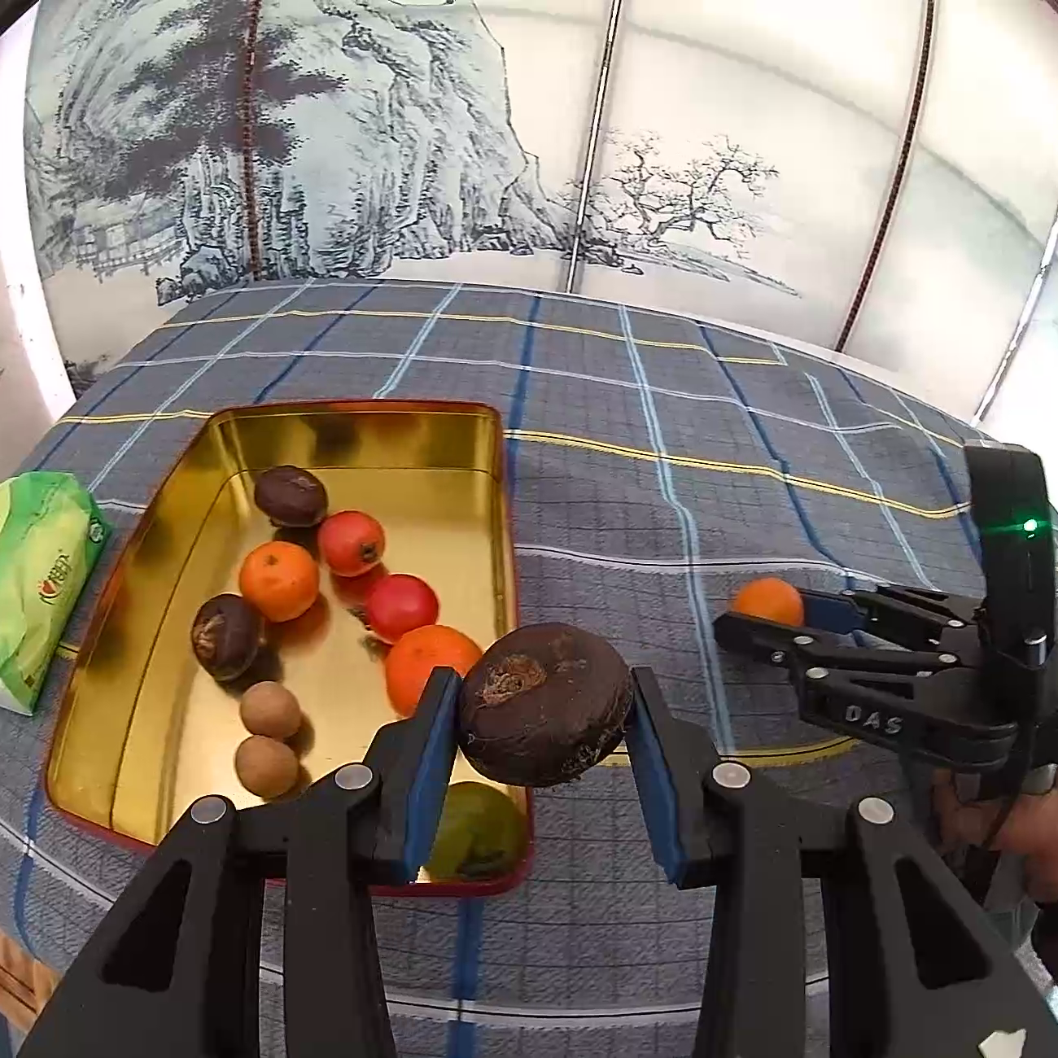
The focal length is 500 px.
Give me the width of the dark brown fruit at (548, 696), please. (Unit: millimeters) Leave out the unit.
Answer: 36
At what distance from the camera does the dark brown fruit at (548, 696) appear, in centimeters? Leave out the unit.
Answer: 9.7
